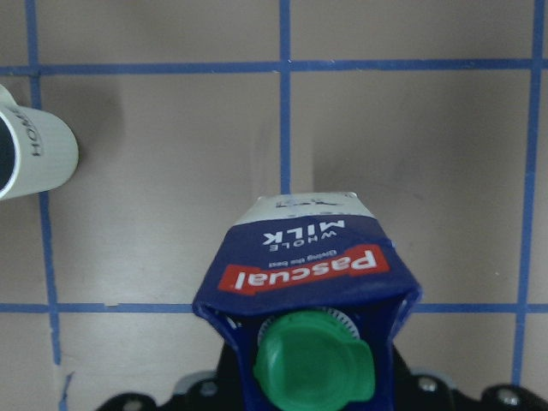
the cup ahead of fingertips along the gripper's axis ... 17.3 cm
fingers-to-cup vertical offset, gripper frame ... up 8.6 cm
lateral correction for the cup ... left 20.5 cm
